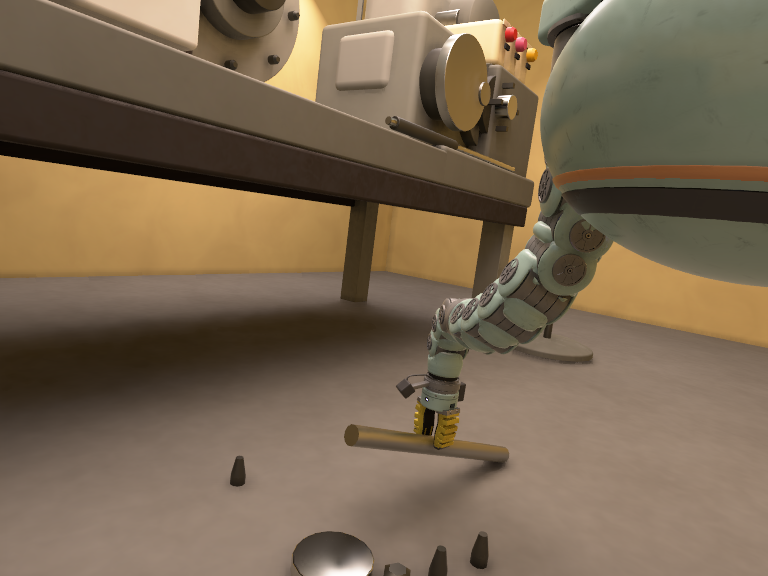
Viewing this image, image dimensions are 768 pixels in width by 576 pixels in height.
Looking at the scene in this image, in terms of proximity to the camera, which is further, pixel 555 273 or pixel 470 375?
pixel 470 375

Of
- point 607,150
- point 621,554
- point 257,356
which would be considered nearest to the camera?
point 607,150

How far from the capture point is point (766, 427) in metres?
1.638

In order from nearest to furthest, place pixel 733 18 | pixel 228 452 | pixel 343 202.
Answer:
pixel 733 18 < pixel 228 452 < pixel 343 202

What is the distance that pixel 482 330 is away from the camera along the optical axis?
0.695 meters

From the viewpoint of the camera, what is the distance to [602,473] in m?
1.156

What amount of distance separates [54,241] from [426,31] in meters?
2.117

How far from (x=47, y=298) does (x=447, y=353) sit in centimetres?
197.6

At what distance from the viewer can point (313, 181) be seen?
4.195 ft

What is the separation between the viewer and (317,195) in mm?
2697

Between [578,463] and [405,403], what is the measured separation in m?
0.480

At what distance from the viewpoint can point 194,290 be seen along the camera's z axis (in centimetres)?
272.9

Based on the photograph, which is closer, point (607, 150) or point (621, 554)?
point (607, 150)

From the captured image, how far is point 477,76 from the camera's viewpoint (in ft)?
6.303

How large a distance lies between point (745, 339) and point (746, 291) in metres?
0.319

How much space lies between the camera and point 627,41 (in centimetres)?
29.7

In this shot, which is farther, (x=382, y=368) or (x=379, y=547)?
(x=382, y=368)

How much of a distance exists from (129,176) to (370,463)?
8.088ft

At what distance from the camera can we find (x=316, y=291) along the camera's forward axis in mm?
3215

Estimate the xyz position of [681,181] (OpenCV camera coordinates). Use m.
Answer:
(0.174, -0.062, 0.293)

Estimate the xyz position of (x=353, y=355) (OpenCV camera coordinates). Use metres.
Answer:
(-0.114, 0.251, 1.863)

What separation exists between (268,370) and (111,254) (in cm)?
176.9

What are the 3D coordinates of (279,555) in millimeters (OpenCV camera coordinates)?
(-157, 401, 750)
